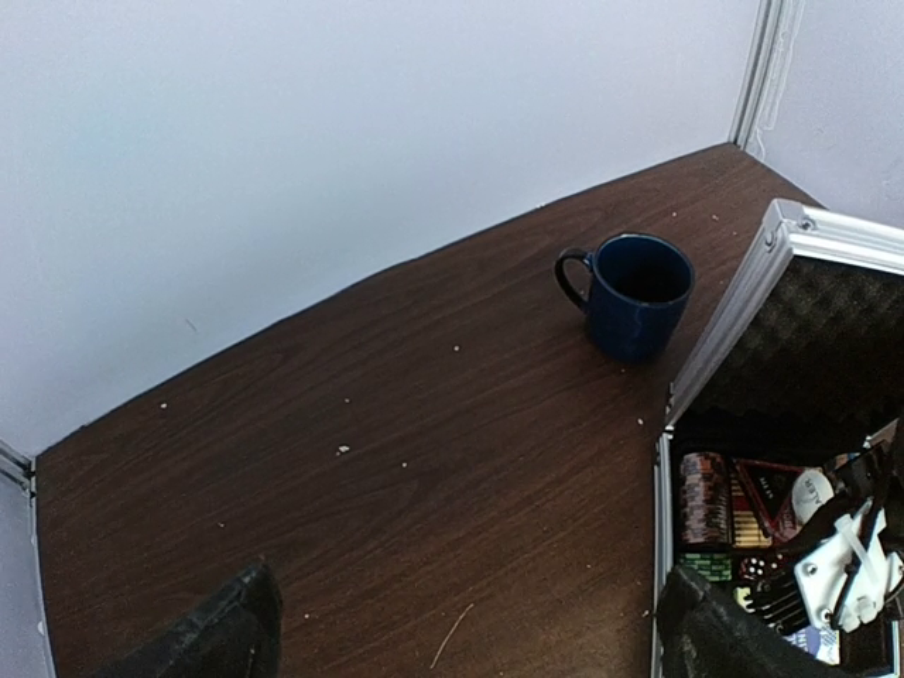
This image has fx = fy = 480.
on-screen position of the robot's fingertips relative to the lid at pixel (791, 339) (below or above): below
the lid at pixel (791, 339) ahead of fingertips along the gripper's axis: 0.152 m
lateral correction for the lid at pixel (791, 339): right
